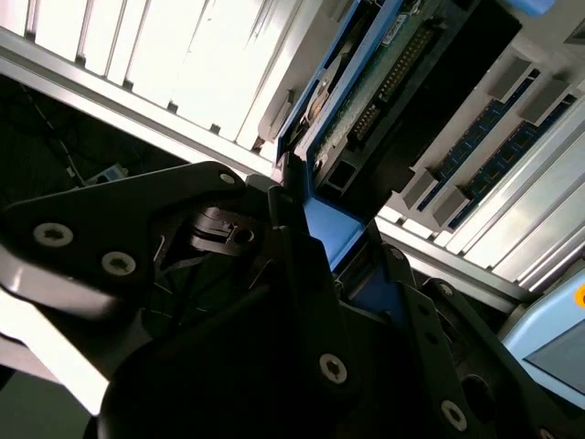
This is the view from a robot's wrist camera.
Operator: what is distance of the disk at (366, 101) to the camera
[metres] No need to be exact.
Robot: ~0.12 m
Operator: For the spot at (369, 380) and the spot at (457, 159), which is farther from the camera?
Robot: The spot at (457, 159)
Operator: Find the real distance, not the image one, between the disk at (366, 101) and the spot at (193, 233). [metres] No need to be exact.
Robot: ~0.07 m
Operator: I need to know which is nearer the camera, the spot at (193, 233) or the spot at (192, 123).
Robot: The spot at (193, 233)
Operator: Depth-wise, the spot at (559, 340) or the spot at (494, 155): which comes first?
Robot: The spot at (494, 155)
